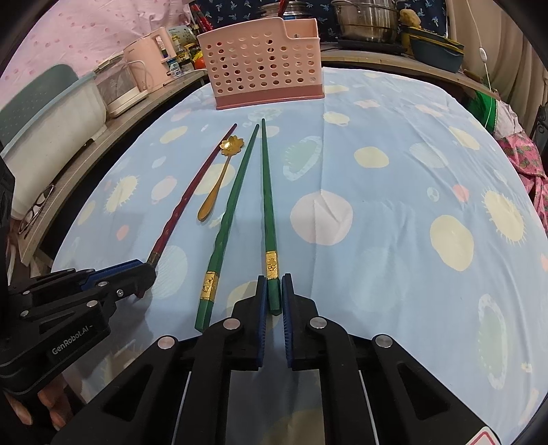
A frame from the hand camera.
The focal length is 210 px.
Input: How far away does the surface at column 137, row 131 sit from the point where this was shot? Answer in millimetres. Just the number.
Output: 378
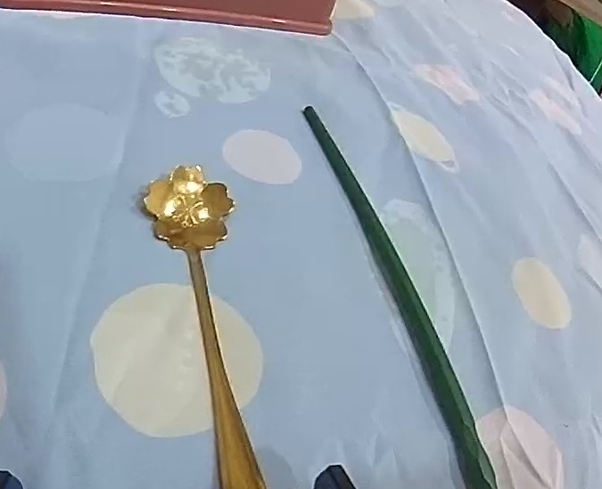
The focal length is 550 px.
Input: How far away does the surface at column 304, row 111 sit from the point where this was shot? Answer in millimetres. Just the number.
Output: 230
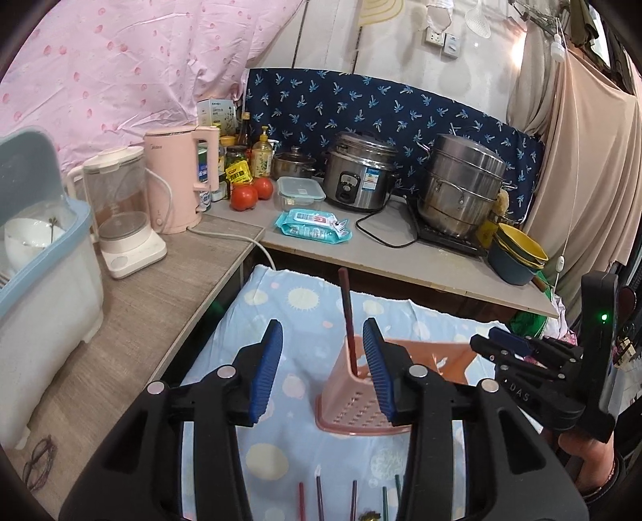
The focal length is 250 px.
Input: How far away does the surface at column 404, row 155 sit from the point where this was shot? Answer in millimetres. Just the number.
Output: 982
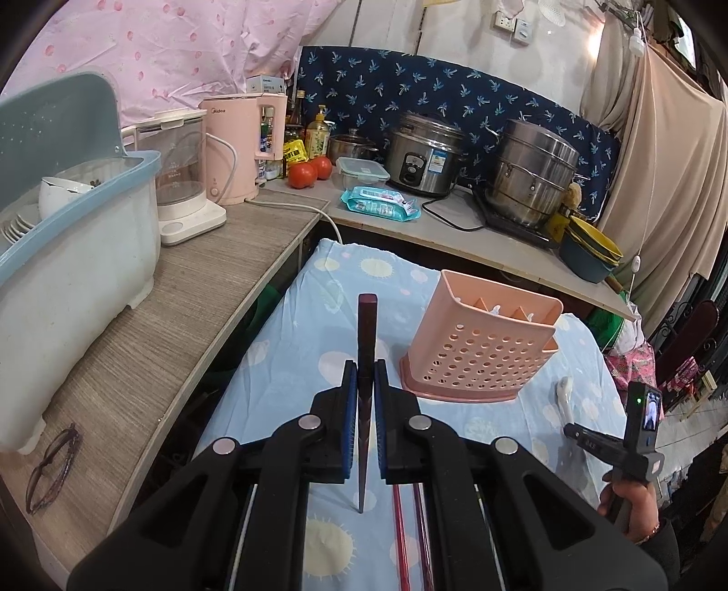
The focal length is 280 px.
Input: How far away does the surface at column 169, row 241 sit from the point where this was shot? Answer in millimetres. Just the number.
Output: 375
